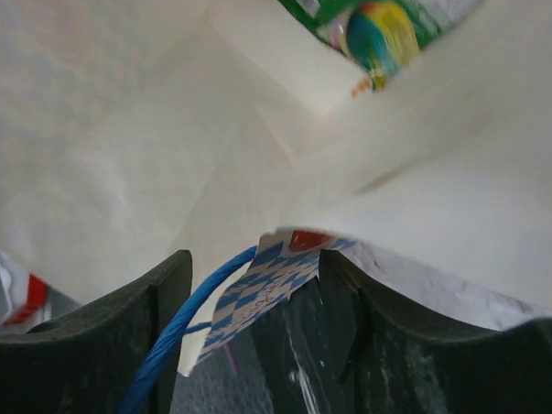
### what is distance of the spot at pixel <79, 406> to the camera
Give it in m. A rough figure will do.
Roughly 0.06 m from the viewpoint.

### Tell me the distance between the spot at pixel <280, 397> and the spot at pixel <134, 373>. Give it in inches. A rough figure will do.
Approximately 15 in.

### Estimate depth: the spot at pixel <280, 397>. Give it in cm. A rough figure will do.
42 cm from the camera.

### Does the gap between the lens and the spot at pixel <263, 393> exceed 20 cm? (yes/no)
Yes

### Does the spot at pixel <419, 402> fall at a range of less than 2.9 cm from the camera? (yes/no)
No

